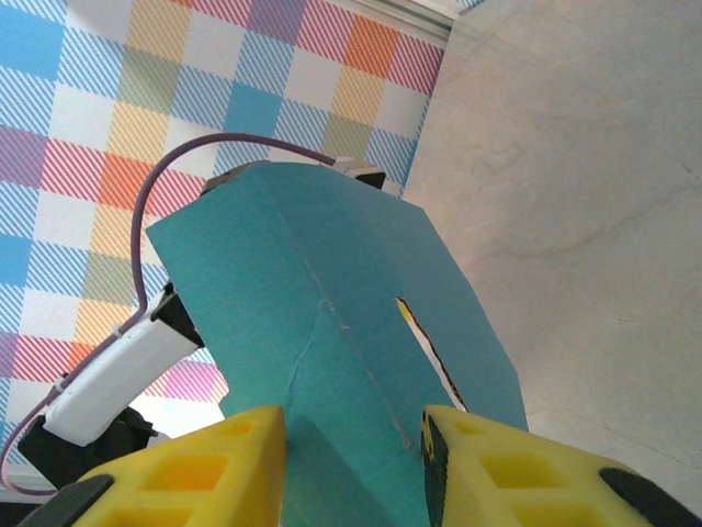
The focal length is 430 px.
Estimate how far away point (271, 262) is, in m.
0.103
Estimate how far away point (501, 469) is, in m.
0.071
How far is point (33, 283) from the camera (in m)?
0.745
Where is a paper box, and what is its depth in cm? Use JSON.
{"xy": [291, 262], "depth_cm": 10.2}
